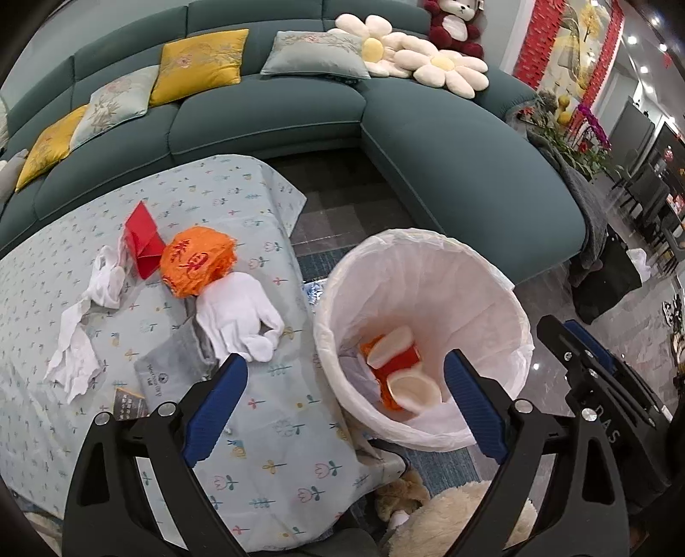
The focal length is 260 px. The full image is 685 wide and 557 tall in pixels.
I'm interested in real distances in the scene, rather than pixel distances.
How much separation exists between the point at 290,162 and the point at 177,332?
1.081 metres

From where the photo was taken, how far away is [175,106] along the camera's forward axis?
708 mm

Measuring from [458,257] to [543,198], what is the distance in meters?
0.509

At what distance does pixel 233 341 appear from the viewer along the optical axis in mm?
232

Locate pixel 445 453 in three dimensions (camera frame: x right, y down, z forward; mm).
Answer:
(277, 470, 560)

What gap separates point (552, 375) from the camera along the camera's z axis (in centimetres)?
70.3

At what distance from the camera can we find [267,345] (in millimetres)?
238

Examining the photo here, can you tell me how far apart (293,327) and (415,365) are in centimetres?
24.5

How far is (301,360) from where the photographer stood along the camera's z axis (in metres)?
0.243

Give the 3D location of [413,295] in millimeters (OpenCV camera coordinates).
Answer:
(110, 26, 405)

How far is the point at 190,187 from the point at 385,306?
0.383 m

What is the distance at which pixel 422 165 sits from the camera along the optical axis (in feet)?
1.993

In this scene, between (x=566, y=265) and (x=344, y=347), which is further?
(x=566, y=265)

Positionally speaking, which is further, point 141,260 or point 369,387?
point 369,387

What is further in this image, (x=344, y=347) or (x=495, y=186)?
(x=495, y=186)

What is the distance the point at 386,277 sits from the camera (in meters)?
0.363

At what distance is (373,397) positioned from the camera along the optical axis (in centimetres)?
40.2

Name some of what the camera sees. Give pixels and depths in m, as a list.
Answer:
- white glove (235,317): 0.238 m
- grey packet (171,372): 0.215 m
- red paper (143,239): 0.252 m
- orange wad (197,266): 0.247 m
- floral cloth (240,205): 0.349 m
- bin (492,291): 0.310 m
